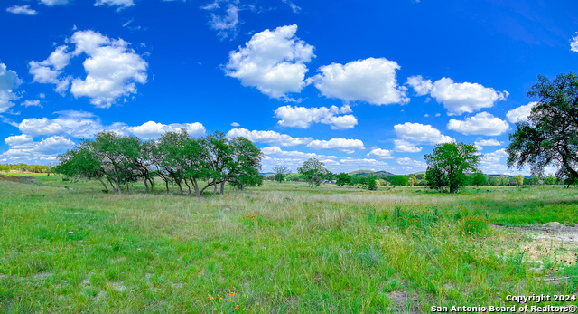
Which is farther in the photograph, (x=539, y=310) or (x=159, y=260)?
(x=159, y=260)

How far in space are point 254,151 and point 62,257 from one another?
2855 cm

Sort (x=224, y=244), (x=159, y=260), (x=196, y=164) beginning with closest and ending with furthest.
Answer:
(x=159, y=260), (x=224, y=244), (x=196, y=164)

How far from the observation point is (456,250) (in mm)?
6160

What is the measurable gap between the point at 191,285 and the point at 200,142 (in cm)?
3040

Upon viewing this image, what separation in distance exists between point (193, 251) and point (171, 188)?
45.2 meters

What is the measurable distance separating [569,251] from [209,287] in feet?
30.3

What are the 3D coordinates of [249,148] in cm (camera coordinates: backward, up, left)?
(-3444, 113, 548)

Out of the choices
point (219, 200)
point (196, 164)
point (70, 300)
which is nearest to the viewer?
point (70, 300)

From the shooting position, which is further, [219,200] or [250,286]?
[219,200]

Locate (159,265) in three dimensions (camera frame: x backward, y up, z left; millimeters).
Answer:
(-6070, -2665, 3187)

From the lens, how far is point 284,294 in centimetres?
445

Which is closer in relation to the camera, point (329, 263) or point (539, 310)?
point (539, 310)

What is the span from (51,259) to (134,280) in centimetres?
291

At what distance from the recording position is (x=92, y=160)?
28672mm

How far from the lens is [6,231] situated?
8.39 meters

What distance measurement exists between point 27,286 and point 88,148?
32.3 m

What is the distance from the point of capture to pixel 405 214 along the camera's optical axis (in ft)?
35.3

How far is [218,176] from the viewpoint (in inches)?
1223

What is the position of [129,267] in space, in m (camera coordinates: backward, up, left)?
(-5.87, -2.62, 3.79)

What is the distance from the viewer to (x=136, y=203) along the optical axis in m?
19.2

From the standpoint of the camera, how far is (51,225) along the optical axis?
9375 mm

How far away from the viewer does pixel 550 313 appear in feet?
11.8
